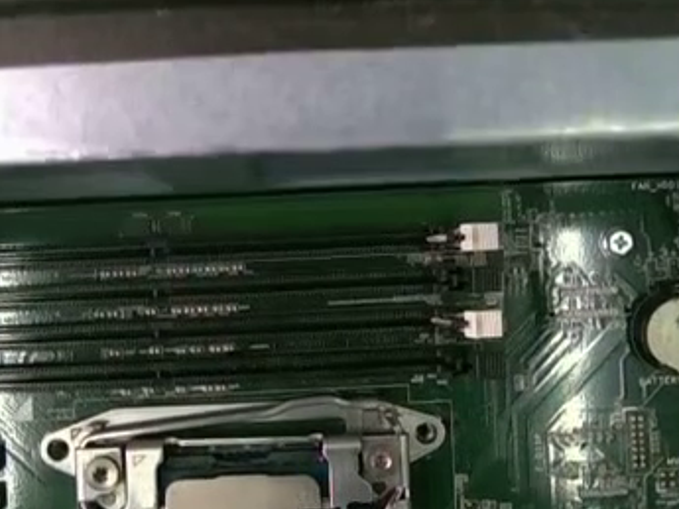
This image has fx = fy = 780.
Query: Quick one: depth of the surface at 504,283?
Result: 20.4 centimeters
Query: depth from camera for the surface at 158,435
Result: 19.5 centimeters
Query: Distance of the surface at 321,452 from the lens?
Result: 19.6 centimeters
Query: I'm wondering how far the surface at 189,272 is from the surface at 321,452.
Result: 5.6 centimeters
